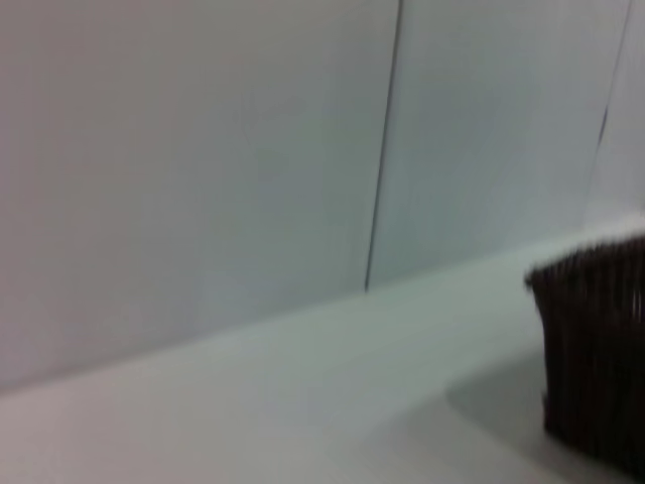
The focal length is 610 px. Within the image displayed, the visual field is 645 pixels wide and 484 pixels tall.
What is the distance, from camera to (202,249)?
449mm

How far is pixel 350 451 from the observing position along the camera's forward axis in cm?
37.4

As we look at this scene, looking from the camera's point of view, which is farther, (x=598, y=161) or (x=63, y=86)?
(x=598, y=161)

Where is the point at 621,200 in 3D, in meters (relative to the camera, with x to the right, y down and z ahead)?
(0.414, -0.060, 0.841)

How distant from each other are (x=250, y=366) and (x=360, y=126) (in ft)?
0.688

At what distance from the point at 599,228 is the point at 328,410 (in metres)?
0.559

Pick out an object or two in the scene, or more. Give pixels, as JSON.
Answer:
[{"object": "basket", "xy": [595, 352]}]

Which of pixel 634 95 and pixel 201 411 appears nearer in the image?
pixel 201 411

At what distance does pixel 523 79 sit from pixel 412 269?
21.6 cm

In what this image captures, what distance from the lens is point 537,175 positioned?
692 millimetres

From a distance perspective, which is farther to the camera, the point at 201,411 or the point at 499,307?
the point at 499,307

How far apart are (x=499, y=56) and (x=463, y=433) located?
1.143 ft

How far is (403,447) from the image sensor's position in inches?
15.04

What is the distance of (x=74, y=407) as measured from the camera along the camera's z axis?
0.392 meters

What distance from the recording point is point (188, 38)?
14.96 inches

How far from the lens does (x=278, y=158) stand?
1.512ft

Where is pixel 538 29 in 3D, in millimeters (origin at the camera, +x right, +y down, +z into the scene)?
(210, -203, 586)

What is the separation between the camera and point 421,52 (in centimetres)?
50.8
